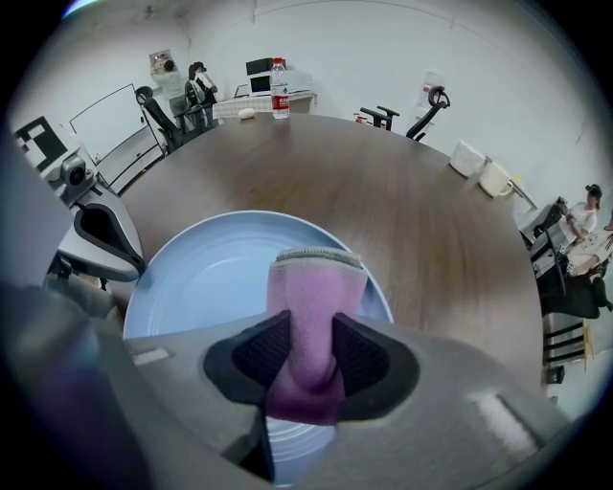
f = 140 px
Where in the image do you see the plate, and how far from the camera (in millimetres)?
column 207, row 278, 136 millimetres
Say which is more distant from the camera: pixel column 388, row 118 or pixel column 300, row 368.
Pixel column 388, row 118.
Calculate the distance from pixel column 287, row 189 to pixel column 339, row 255. Measure in millimetres.
Around 149 millimetres.
